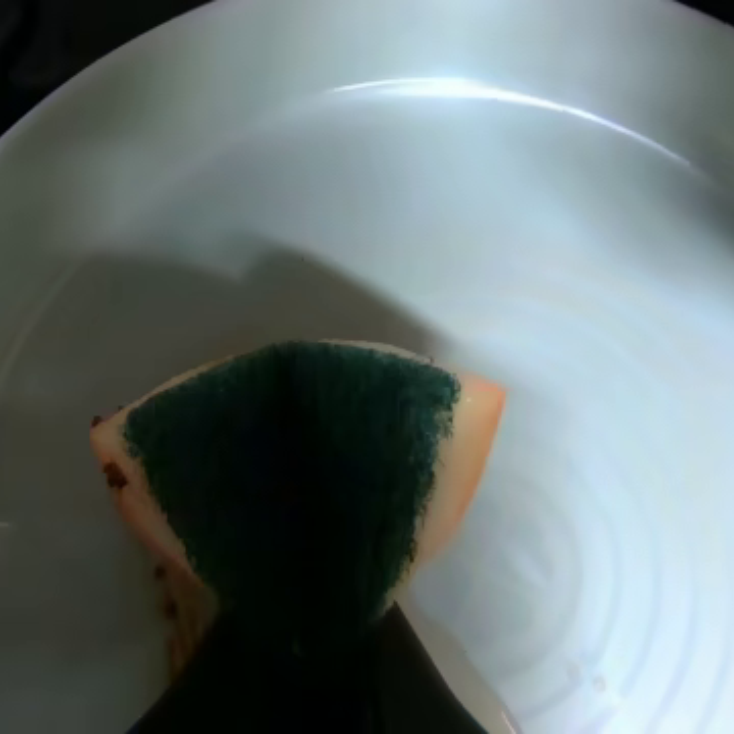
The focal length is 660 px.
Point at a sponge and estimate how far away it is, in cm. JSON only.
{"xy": [294, 459], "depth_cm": 8.0}
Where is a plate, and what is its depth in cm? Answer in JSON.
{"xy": [549, 192], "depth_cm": 11.6}
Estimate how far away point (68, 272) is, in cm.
10.5
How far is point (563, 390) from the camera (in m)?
0.113
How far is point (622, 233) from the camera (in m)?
0.117
